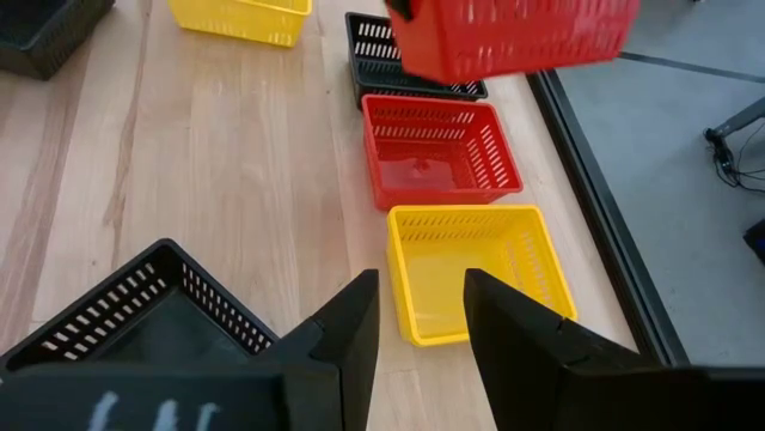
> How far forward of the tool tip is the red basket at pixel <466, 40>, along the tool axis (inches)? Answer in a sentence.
Only counting the approach direction, the red basket at pixel <466, 40> is forward of the fingertip plane by 5.7 in.
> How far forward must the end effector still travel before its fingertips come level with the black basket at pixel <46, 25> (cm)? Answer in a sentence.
The approach-axis offset between the TCP and the black basket at pixel <46, 25> is 25.9 cm.
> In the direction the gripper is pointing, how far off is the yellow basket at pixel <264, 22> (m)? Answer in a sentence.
Along where the gripper points, the separation between its tips and the yellow basket at pixel <264, 22> is 0.364 m.
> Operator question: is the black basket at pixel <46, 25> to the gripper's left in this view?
yep
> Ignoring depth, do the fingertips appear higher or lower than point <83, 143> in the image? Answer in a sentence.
In the image, the fingertips appear lower than point <83, 143>.
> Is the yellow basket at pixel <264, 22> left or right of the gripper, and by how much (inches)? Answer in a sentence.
To line the gripper up with the yellow basket at pixel <264, 22>, it needs to move 5.4 in left.
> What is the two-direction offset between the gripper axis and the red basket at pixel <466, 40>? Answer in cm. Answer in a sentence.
To center the red basket at pixel <466, 40> on the tool axis, the gripper moves 3.7 cm right and 7.4 cm up.
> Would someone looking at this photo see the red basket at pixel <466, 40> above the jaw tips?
Yep.
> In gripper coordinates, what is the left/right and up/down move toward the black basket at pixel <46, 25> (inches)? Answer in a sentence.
To line the gripper up with the black basket at pixel <46, 25> in its own frame, it should move 11.5 in left and 3.7 in up.
